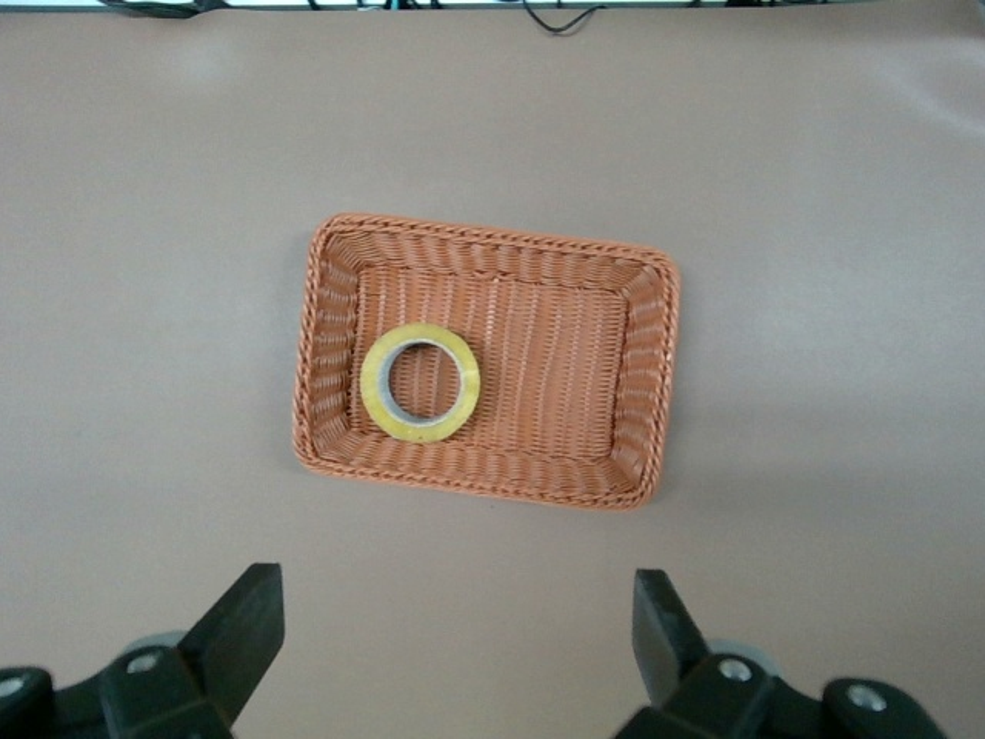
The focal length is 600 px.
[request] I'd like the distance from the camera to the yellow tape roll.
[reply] approximately 57 cm
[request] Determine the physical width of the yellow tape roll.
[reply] approximately 11 cm
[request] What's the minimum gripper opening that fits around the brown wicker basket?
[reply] approximately 24 cm
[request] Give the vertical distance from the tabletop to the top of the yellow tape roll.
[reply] approximately 5 cm
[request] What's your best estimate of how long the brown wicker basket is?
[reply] approximately 35 cm
